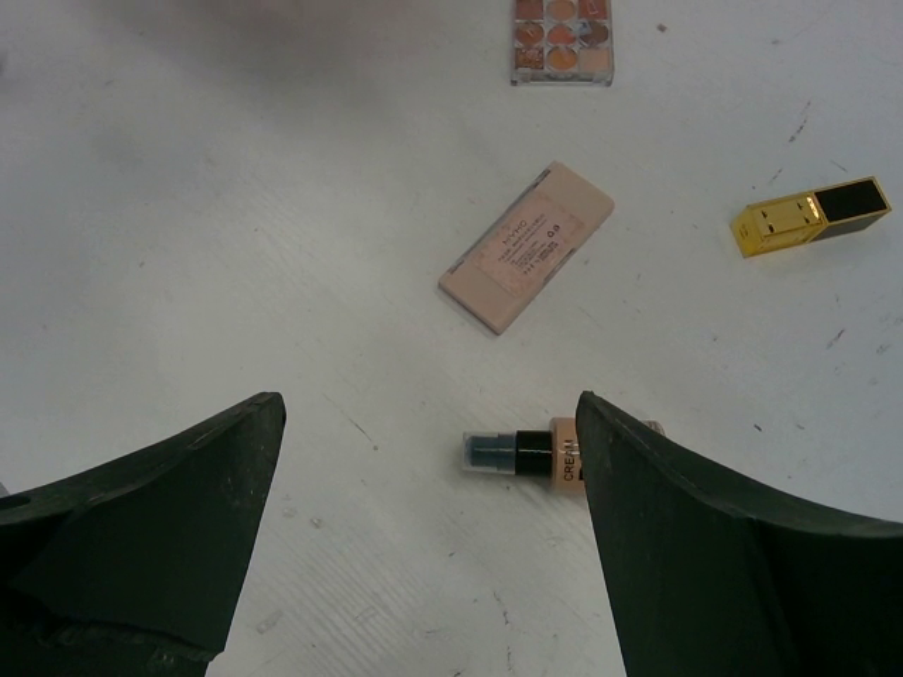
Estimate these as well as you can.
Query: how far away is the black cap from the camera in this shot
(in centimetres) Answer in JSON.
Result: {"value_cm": 26.2}
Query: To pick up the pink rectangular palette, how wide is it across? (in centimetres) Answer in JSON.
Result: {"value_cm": 4.7}
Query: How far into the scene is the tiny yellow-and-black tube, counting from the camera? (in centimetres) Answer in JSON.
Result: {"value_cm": 29.7}
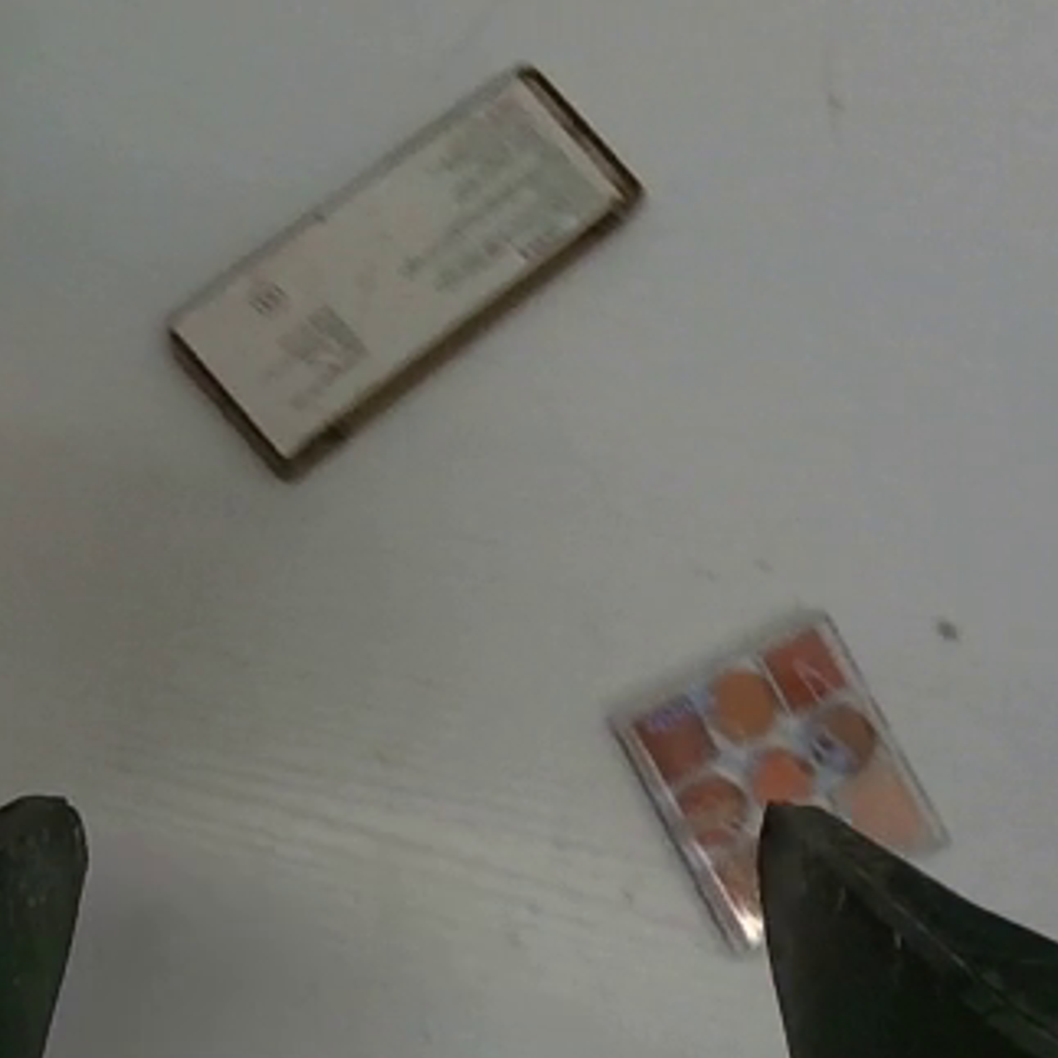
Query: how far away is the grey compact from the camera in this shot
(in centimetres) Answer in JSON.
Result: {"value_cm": 33.9}
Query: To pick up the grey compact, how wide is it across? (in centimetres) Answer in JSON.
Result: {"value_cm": 4.8}
